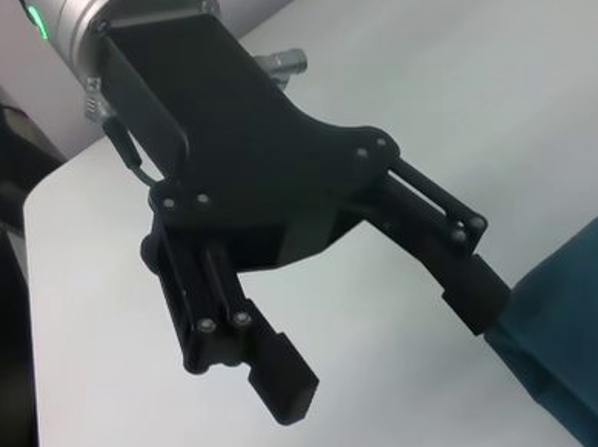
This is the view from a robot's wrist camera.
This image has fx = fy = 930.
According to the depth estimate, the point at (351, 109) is 59.5 centimetres from the camera.
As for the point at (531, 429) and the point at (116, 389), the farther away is the point at (116, 389).
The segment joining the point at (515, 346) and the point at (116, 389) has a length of 23.6 centimetres.
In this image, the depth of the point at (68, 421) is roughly 51.5 centimetres.
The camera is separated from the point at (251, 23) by 79.7 centimetres.
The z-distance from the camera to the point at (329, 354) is 44.0 centimetres.
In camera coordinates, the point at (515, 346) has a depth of 37.6 centimetres.
